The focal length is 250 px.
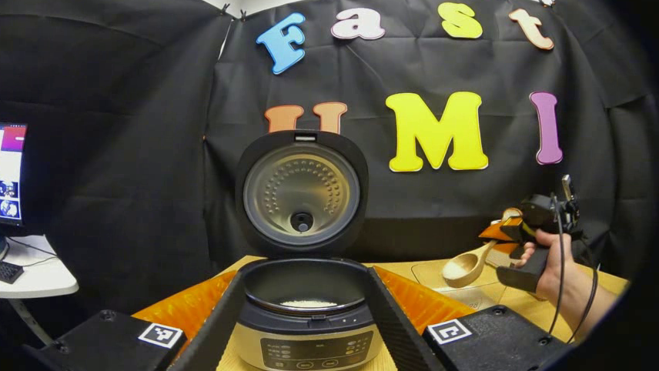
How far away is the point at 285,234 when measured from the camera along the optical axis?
1.319ft

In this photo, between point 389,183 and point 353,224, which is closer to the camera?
point 353,224

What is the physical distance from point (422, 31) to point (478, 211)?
737 millimetres

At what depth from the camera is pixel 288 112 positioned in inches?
33.29

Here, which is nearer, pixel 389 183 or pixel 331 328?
pixel 331 328

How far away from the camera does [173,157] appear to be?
0.774m

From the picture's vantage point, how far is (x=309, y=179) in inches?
14.97

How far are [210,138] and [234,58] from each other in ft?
1.492

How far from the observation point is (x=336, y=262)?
1.284 ft

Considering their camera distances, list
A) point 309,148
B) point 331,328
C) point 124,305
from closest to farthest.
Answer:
point 331,328 → point 309,148 → point 124,305

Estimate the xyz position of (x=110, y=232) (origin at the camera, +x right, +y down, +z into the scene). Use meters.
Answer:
(-0.738, 0.201, 0.568)

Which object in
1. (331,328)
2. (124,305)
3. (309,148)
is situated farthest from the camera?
(124,305)

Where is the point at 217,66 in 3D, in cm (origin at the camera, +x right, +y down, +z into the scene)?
(-50.6, -61.8, 90.8)

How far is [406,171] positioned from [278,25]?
903 mm

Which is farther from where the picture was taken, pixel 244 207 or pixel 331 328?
pixel 244 207

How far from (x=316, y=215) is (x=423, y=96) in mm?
580

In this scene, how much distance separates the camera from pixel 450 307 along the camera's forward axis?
0.301ft

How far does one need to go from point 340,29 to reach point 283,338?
1060 mm

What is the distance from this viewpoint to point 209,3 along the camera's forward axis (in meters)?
0.788

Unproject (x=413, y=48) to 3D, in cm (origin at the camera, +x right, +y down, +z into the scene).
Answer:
(31.3, -53.8, 70.0)

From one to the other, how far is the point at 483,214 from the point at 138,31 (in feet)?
4.828

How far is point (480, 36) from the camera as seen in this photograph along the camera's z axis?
0.611 m

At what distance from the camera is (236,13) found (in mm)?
938
